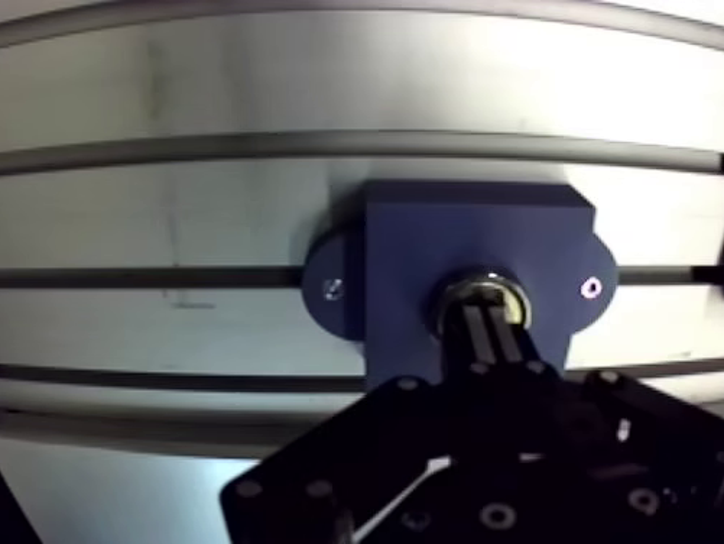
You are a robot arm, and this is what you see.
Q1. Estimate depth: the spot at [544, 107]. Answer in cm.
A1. 17.6 cm

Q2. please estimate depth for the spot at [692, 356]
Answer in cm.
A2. 22.5 cm

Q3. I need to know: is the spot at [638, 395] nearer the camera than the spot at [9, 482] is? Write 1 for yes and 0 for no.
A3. 1

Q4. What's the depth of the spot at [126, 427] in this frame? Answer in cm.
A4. 23.4 cm

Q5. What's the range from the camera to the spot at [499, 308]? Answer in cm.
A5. 17.0 cm

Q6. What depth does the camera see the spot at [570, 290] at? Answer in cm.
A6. 17.9 cm

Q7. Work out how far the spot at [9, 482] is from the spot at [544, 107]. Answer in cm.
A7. 31.0 cm

